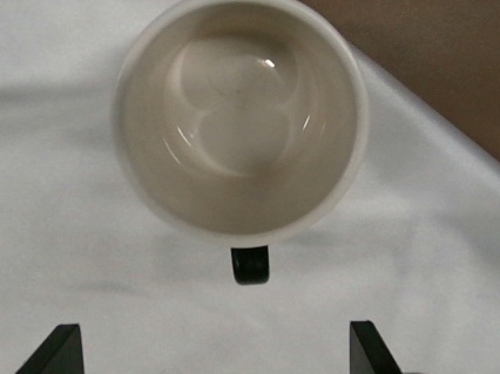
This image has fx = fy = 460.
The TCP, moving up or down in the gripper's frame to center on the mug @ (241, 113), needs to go 7.7 centimetres up.
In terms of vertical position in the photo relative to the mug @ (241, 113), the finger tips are further down.
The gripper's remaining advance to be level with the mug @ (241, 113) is 8.4 centimetres.
